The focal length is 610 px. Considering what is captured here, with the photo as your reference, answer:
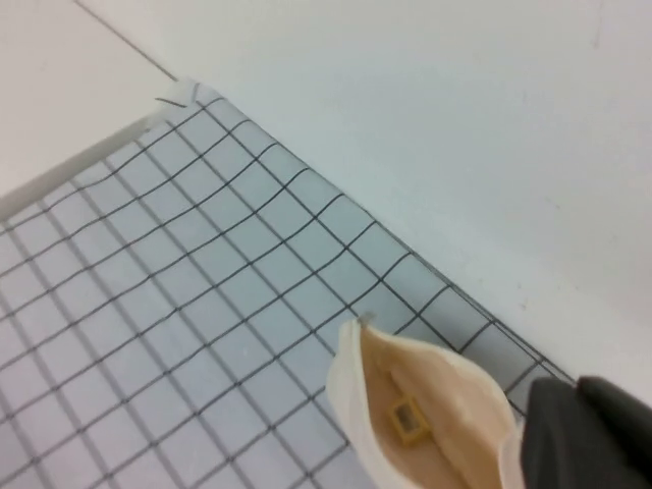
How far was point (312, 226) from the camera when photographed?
1.896ft

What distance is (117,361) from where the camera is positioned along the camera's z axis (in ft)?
1.680

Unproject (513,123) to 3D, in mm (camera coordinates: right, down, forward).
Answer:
(111, -72, 348)

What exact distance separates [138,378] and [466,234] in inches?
11.30

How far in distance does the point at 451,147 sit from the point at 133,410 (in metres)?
0.316

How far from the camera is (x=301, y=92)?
0.515 m

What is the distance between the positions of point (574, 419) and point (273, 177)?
52.9 cm

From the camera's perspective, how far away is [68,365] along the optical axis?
51.0cm

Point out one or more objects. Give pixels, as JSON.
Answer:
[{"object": "eraser", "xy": [409, 420]}]

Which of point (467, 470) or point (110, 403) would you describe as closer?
point (467, 470)

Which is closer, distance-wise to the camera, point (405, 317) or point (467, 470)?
point (467, 470)

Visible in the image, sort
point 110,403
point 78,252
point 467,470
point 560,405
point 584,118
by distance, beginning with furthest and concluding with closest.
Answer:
point 78,252
point 110,403
point 467,470
point 584,118
point 560,405

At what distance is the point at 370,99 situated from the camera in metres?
0.446

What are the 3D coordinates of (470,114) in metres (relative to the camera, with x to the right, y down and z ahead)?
(0.093, -0.083, 0.374)

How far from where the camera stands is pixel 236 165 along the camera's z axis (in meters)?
0.619

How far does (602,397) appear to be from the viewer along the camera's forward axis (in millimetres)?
104

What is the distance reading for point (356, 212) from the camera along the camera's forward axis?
0.583 m

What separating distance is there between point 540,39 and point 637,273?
151 millimetres
